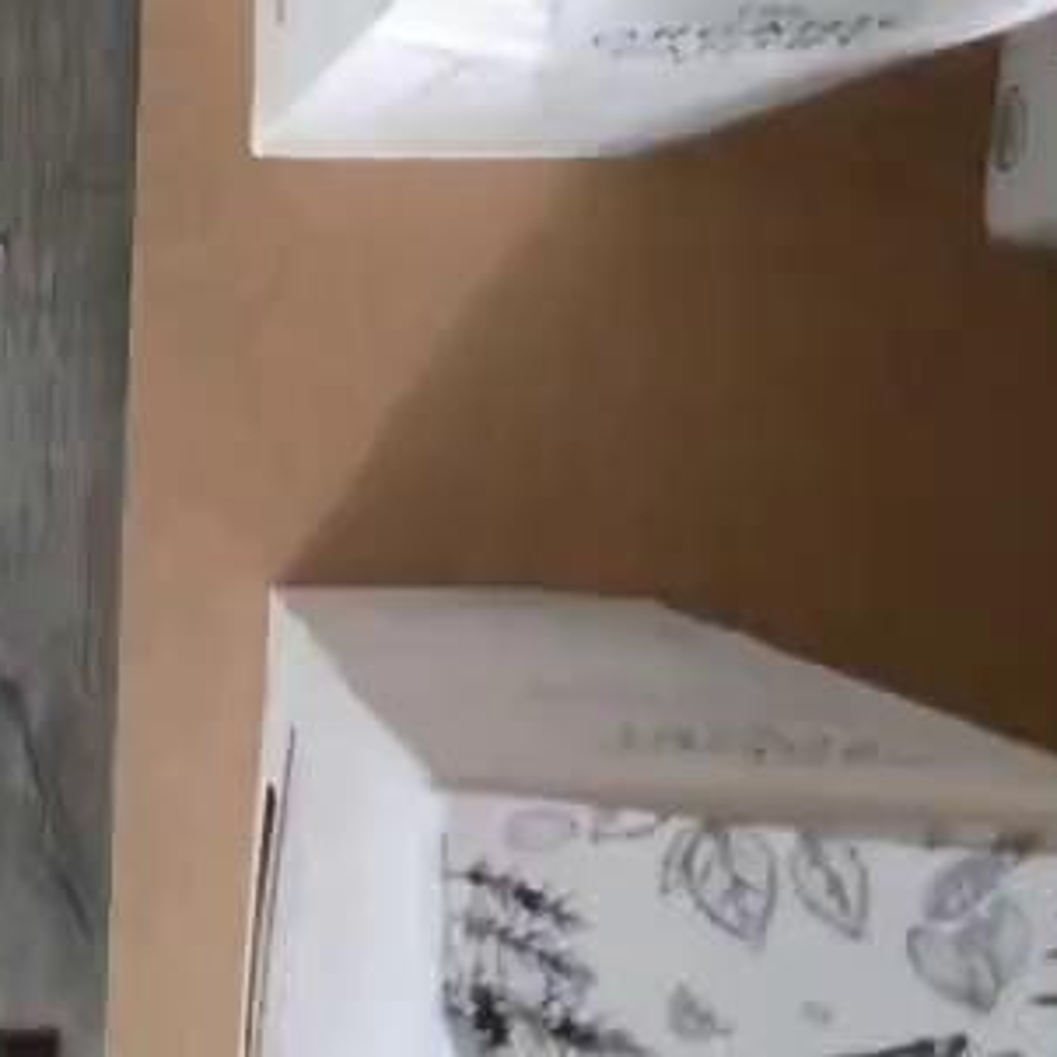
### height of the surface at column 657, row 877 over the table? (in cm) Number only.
18.7

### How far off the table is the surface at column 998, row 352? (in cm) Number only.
0.0

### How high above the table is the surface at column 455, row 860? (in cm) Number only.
18.4

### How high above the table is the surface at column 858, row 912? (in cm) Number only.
18.8

